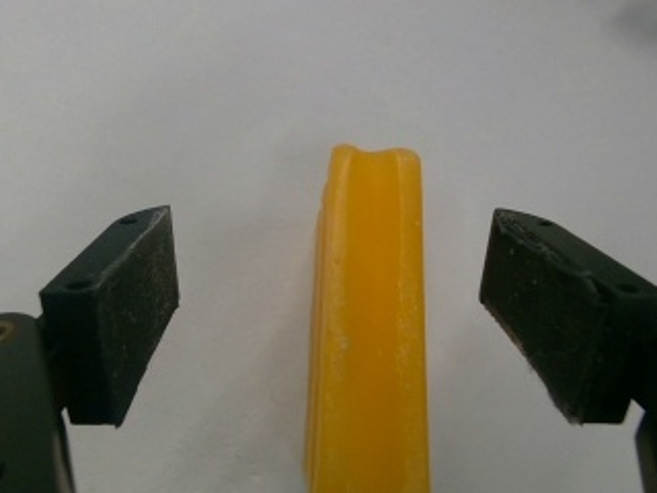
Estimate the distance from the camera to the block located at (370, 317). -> Approximately 12.3 cm.
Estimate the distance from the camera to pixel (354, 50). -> Approximately 23.2 cm.
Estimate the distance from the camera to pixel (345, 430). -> Approximately 11.3 cm.
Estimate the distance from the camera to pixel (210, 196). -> Approximately 20.2 cm.
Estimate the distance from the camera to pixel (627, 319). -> Approximately 7.2 cm.
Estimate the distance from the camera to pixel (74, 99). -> Approximately 21.0 cm.
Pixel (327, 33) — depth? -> 23.3 cm from the camera.
